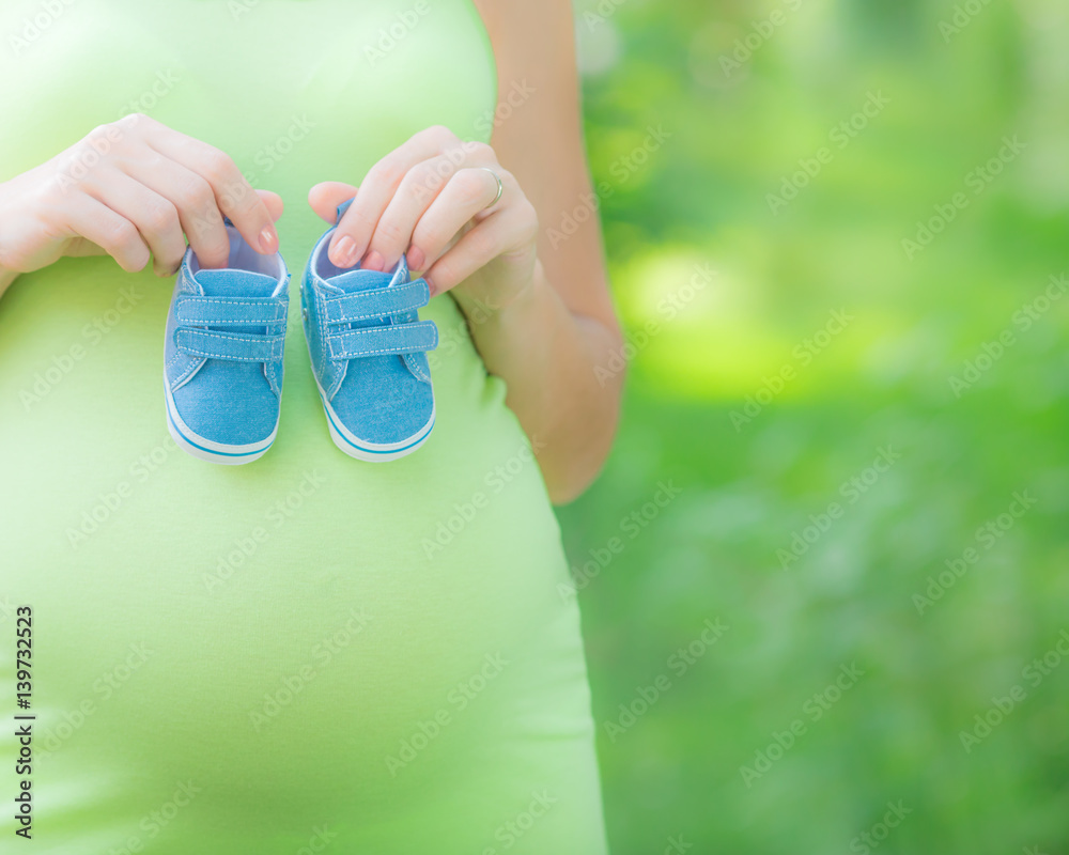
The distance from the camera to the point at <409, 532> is 593mm.
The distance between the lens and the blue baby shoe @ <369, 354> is 579mm.
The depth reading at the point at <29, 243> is 549mm.
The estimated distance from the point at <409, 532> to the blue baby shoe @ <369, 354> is 79mm.
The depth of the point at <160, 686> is 559mm.
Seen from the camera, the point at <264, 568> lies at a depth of 568mm.
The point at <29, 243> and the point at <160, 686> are 186mm apart.
